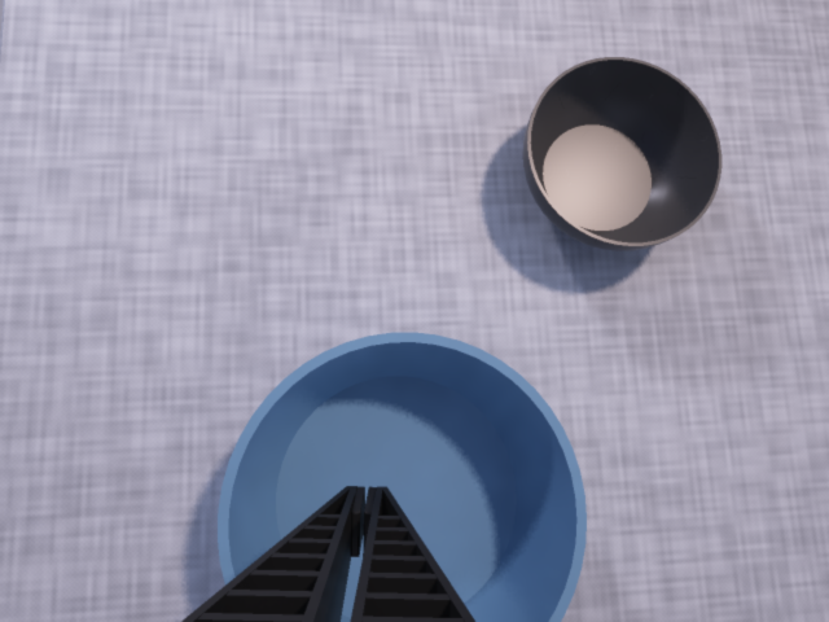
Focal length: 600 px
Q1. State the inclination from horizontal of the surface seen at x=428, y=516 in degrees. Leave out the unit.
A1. 0

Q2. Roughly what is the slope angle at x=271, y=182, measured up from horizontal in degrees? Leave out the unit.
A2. 0

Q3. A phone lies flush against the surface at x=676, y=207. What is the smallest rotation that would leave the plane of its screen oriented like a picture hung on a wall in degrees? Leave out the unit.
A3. 31

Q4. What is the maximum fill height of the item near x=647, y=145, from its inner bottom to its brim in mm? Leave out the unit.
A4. 30

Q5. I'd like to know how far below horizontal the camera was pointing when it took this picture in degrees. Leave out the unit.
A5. 79

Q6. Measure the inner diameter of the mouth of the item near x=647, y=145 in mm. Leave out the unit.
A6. 81

